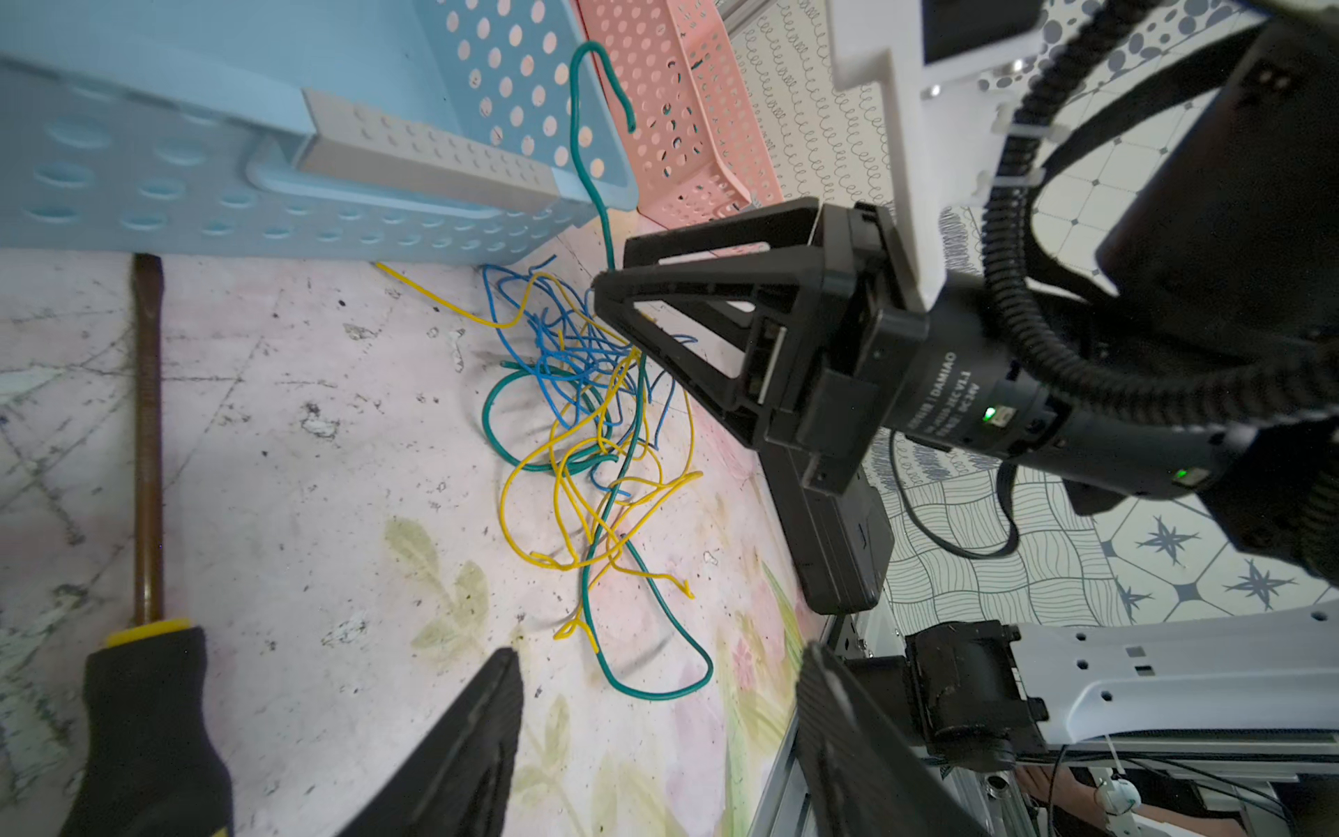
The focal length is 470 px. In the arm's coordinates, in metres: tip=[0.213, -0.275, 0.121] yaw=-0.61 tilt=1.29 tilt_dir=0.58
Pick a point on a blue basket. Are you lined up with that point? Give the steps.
Blue basket: pixel (155, 120)
Where the gripper would land if lowered vertically: (390, 709)
Error right in the image ≈ -0.111 m
Error up in the image ≈ 0.080 m
Image right, in the arm's axes = (cos(yaw), sin(yaw)) = (cos(-0.61), sin(-0.61)) = (0.820, -0.573)
Image up, in the arm's axes = (-sin(yaw), cos(yaw)) = (0.573, 0.820)
Move = error right × image right + error up × image up = -0.111 × (0.820, -0.573) + 0.080 × (0.573, 0.820) = (-0.045, 0.129) m
Target = tip + move = (0.213, -0.275) + (-0.045, 0.129) = (0.168, -0.146) m
Length of the move = √((-0.045)² + 0.129²) = 0.137 m
Lined up (within 0.02 m)? 0.137 ≥ 0.02, so no
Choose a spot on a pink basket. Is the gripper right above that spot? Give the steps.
Pink basket: pixel (699, 158)
Where the gripper would land if lowered vertically: (390, 709)
Error right in the image ≈ 0.086 m
Error up in the image ≈ 0.350 m
Image right, in the arm's axes = (cos(yaw), sin(yaw)) = (cos(-0.61), sin(-0.61)) = (0.820, -0.573)
Image up, in the arm's axes = (-sin(yaw), cos(yaw)) = (0.573, 0.820)
Move = error right × image right + error up × image up = 0.086 × (0.820, -0.573) + 0.350 × (0.573, 0.820) = (0.271, 0.238) m
Target = tip + move = (0.213, -0.275) + (0.271, 0.238) = (0.484, -0.037) m
Length of the move = √(0.271² + 0.238²) = 0.361 m
Lined up (within 0.02 m)? 0.361 ≥ 0.02, so no
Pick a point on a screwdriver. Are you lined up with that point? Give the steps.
Screwdriver: pixel (155, 789)
Where the gripper would land if lowered vertically: (390, 709)
Error right in the image ≈ -0.053 m
Error up in the image ≈ -0.018 m
Image right, in the arm's axes = (cos(yaw), sin(yaw)) = (cos(-0.61), sin(-0.61)) = (0.820, -0.573)
Image up, in the arm's axes = (-sin(yaw), cos(yaw)) = (0.573, 0.820)
Move = error right × image right + error up × image up = -0.053 × (0.820, -0.573) + (-0.018) × (0.573, 0.820) = (-0.054, 0.016) m
Target = tip + move = (0.213, -0.275) + (-0.054, 0.016) = (0.159, -0.259) m
Length of the move = √((-0.054)² + 0.016²) = 0.056 m
Lined up (within 0.02 m)? 0.056 ≥ 0.02, so no
